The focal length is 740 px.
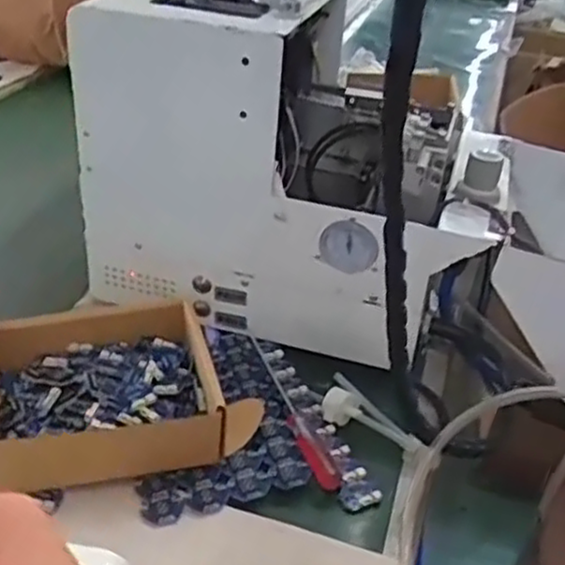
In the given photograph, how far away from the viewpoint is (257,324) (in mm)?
636

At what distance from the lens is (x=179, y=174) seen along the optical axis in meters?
0.579

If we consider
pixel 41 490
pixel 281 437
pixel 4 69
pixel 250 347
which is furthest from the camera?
pixel 4 69

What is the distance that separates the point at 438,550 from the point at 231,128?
35.02 inches

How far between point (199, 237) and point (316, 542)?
0.258m

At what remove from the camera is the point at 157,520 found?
1.600 ft

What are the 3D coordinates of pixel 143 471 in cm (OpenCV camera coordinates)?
(-9.6, 13.1, 51.1)

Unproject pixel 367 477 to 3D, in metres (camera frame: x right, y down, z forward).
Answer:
(0.062, 0.142, 0.537)

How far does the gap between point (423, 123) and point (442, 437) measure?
0.256 metres

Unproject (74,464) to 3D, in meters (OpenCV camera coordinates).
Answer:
(-0.140, 0.122, 0.495)

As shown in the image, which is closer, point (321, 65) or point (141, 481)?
point (141, 481)

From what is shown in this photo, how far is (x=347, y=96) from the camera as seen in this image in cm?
60.1

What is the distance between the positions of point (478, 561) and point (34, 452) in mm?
935

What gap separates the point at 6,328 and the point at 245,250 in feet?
0.647

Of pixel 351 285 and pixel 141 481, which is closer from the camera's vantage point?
pixel 141 481

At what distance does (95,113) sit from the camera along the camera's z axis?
0.567 m

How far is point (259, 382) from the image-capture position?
0.596 m

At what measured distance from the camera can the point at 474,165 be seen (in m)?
0.585

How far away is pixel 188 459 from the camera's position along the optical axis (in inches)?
20.33

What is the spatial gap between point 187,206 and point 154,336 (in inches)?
4.30

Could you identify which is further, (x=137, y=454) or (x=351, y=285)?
(x=351, y=285)

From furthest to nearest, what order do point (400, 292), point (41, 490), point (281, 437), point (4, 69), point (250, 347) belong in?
point (4, 69) > point (250, 347) > point (281, 437) > point (41, 490) > point (400, 292)

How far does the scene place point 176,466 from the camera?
516 mm
